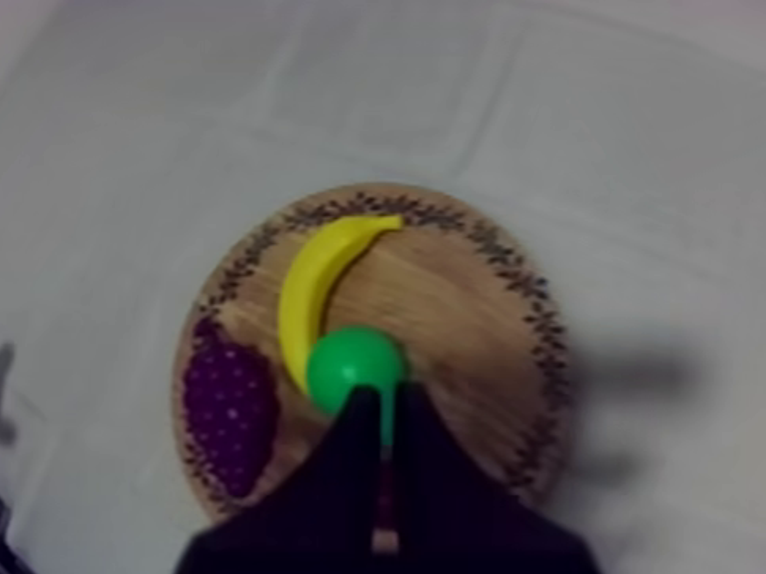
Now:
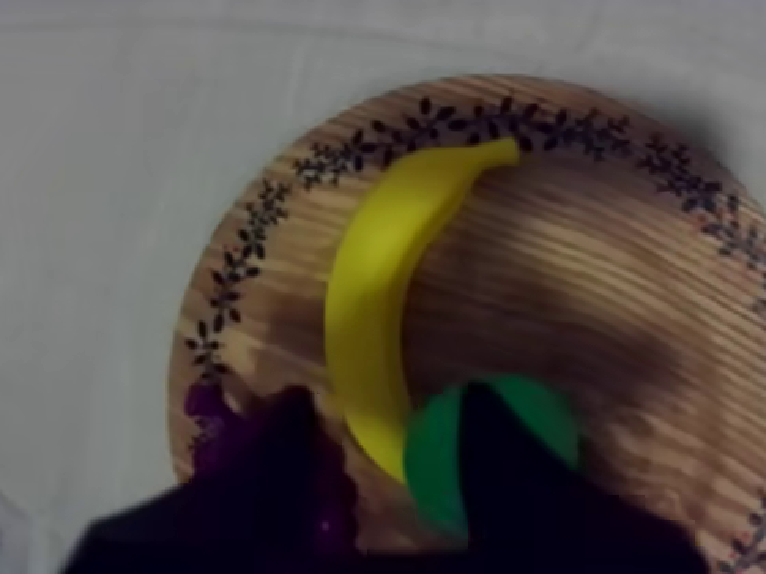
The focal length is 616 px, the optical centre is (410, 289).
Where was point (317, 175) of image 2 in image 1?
[295, 225]
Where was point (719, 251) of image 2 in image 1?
[507, 287]
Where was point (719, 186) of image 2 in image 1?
[512, 251]
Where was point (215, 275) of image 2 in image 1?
[226, 272]
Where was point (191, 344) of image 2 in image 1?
[202, 309]
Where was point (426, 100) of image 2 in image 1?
[361, 192]
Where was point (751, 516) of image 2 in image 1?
[517, 450]
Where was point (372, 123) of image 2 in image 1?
[330, 201]
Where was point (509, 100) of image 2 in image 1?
[403, 197]
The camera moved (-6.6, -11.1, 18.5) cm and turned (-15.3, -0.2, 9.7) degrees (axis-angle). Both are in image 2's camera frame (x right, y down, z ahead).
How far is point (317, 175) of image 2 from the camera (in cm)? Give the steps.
Match in image 1: (295, 225)
Lens distortion: small
Without the rotation = (295, 225) rotated by (15.3, 0.2, -9.7) degrees = (266, 73)
Parallax in y = 73 - 175 = -102 px
Pixels from centre = 73 - 289 = -216 px
Depth = (focal length * move down - pixels from centre * move ahead) / parallax = (616 * (-11.1) - (-216) * 18.5) / (-102) = (-6837.6 - (-3996)) / (-102) = -2841.6 / (-102) = 27.9 cm
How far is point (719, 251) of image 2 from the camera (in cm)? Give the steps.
Match in image 1: (507, 287)
Lens distortion: too large to triangulate
Depth by eye: about 22.6 cm
